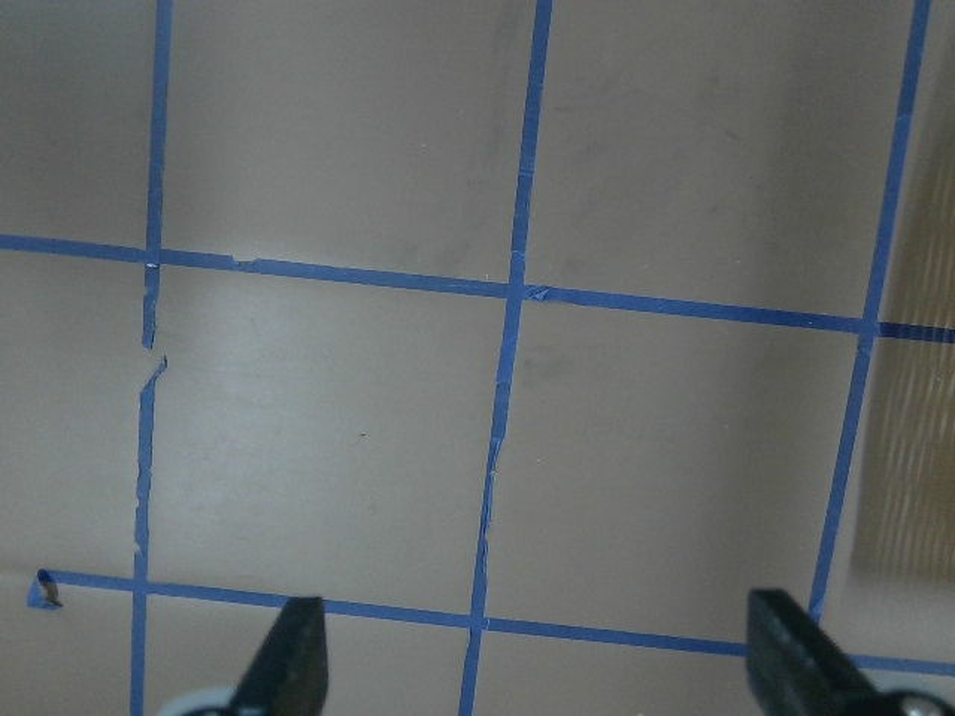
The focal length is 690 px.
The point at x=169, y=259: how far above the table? 0.0 centimeters.
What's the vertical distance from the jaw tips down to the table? 31.7 centimeters.
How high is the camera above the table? 46.7 centimeters.
